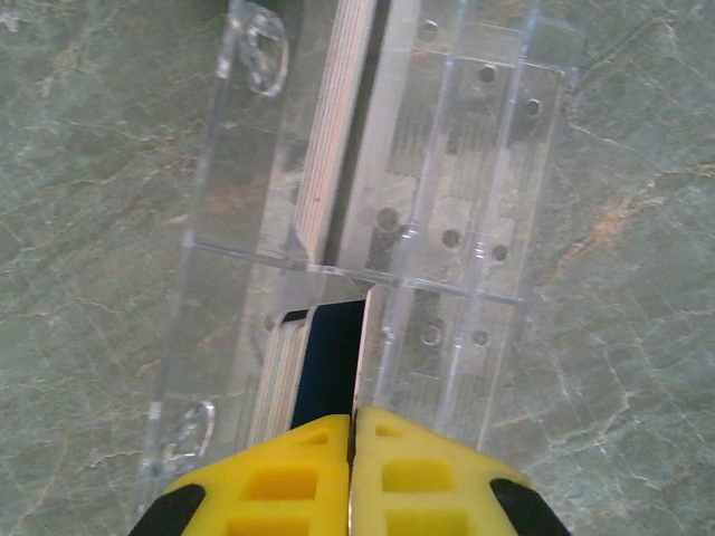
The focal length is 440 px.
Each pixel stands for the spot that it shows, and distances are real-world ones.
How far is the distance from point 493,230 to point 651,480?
4.93 inches

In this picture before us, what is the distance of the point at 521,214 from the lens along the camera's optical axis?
184 mm

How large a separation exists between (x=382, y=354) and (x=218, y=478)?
128 millimetres

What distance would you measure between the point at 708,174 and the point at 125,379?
264mm

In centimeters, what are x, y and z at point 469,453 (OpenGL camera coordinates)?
(1.9, -3.0, -7.0)

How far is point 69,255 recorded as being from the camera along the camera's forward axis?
0.640ft

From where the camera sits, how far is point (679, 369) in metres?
0.18

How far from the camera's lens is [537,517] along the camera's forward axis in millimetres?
55

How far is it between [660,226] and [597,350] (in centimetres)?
5.8

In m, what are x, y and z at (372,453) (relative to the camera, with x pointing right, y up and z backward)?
(0.003, -0.030, -0.071)

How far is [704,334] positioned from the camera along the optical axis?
0.595ft

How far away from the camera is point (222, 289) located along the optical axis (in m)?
0.19

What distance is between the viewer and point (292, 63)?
0.19 meters

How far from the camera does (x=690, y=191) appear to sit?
18.0cm

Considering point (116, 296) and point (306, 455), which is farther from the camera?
point (116, 296)

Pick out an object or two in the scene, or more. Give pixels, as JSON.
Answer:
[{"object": "pale card", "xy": [362, 335]}, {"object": "clear plastic case", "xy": [480, 168]}]

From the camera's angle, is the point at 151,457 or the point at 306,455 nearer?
the point at 306,455
